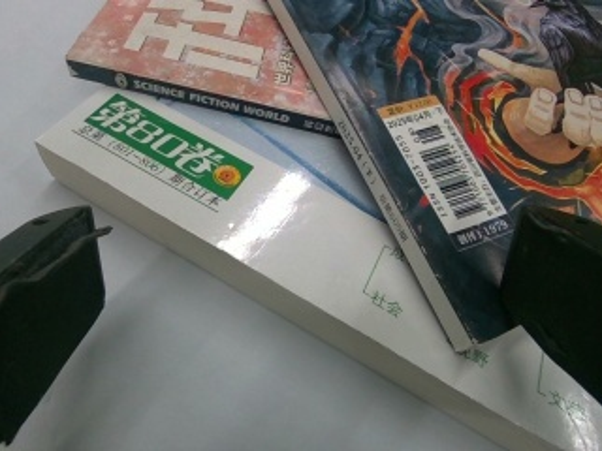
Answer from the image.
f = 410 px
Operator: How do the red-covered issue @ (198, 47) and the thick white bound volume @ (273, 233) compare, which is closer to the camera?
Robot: The thick white bound volume.
